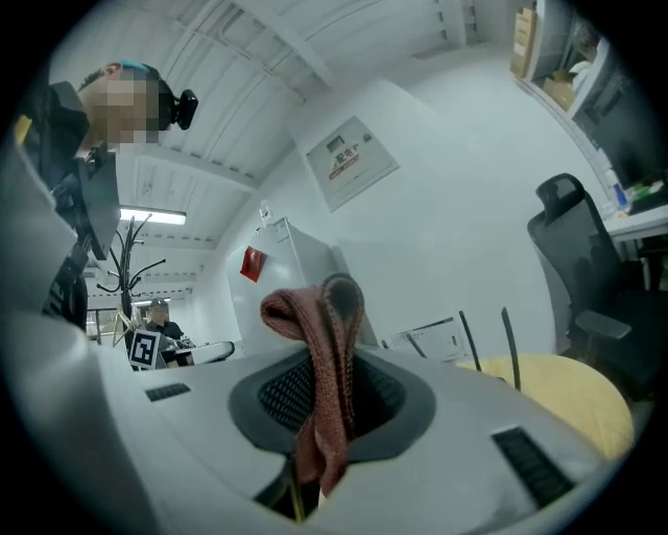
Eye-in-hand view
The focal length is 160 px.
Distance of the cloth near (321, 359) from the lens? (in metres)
0.082
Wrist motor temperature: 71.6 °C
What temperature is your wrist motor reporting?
71.6 °C
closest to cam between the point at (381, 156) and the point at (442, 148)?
point at (442, 148)
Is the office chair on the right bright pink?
No, the office chair is black.
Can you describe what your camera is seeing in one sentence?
A fisheye view of a white-walled office shows a reddish-brown cloth draped at the gripper, with a black office chair on the right, a coat rack on the left and people in the room.
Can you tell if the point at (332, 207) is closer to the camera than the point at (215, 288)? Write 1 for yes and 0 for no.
1
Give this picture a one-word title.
Office
